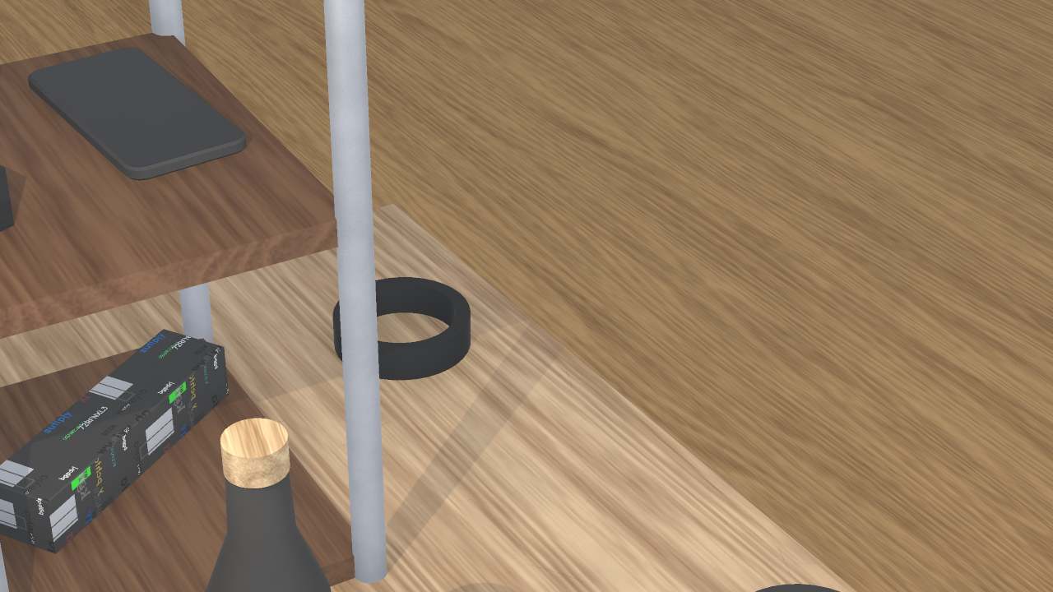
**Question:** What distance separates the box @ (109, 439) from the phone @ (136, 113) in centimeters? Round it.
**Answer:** 20 centimeters

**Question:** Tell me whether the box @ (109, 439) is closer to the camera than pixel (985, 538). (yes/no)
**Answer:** yes

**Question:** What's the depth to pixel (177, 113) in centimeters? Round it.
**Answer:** 107 centimeters

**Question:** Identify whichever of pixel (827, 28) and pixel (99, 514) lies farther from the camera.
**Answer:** pixel (827, 28)

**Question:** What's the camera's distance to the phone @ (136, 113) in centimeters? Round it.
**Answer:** 107 centimeters

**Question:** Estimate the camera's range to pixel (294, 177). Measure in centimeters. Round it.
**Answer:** 102 centimeters

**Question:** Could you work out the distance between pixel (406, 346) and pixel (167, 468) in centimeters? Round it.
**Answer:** 19 centimeters

